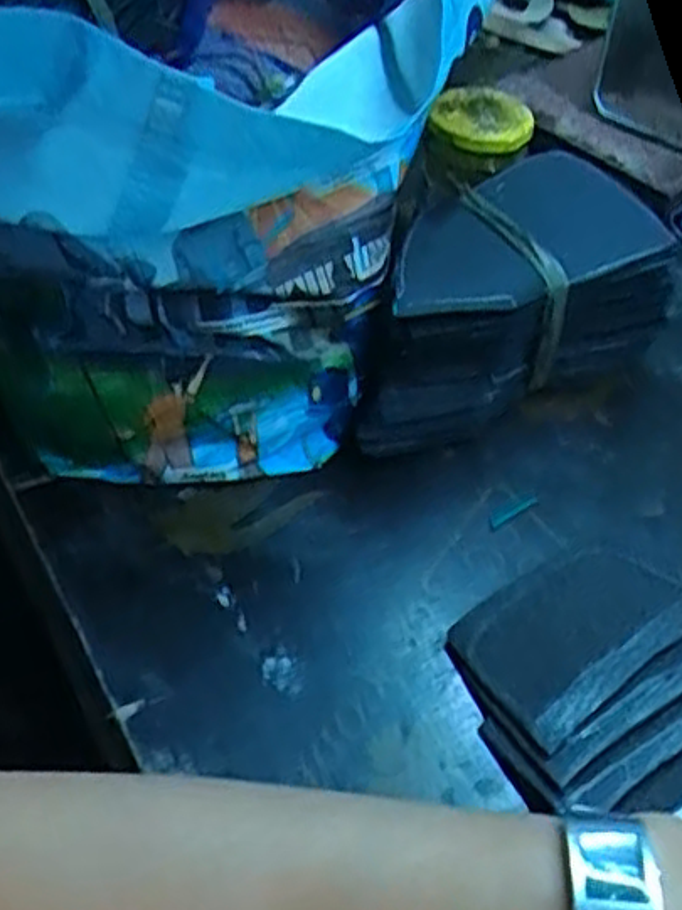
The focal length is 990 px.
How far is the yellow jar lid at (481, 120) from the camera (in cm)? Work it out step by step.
Opposite edges: (431, 108), (533, 133)
Real size: about 5.7 cm
Size in pixels = sqrt((533 - 431)^2 + (133 - 108)^2) = 105 px
Depth = focal length * real size / size in pixels = 990 * 5.7 / 105 = 53.7 cm
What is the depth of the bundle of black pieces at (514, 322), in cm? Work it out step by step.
Opposite edges: (364, 398), (676, 252)
Real size: about 17.9 cm
Size in pixels = sqrt((676 - 364)^2 + (398 - 252)^2) = 344 px
Depth = focal length * real size / size in pixels = 990 * 17.9 / 344 = 51.5 cm
